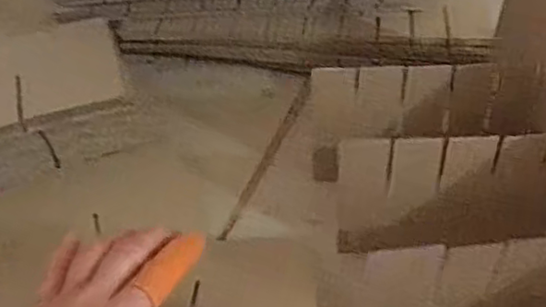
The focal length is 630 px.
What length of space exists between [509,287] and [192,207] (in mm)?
260

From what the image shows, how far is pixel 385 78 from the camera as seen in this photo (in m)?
0.473

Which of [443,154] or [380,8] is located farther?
[380,8]

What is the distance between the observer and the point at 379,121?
500 mm

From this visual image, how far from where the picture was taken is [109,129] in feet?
1.882

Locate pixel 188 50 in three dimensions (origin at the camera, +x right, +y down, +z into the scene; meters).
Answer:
(-0.083, -0.103, 0.628)

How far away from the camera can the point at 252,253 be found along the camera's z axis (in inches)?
19.84

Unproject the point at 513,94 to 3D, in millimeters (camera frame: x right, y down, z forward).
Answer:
(189, -46, 482)

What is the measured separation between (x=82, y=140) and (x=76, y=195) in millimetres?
56

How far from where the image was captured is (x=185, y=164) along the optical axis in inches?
22.78

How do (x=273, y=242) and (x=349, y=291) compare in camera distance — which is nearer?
(x=349, y=291)

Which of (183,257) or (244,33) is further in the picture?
(244,33)

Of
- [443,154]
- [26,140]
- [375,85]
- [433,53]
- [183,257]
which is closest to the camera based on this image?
[183,257]

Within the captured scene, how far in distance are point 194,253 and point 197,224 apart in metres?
0.134

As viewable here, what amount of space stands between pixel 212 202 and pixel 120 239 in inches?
6.66

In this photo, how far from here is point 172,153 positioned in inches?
23.22

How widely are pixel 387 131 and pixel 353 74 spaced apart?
0.060 m

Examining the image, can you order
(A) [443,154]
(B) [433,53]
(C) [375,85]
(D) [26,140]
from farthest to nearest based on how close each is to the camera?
(B) [433,53]
(D) [26,140]
(C) [375,85]
(A) [443,154]

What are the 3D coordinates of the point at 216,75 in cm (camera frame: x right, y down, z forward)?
(-5.5, -7.8, 62.8)

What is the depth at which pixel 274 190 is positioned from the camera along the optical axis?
0.544m

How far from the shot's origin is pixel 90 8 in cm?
61.4

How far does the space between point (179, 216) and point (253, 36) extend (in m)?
0.198

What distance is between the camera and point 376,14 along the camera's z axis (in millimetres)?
615
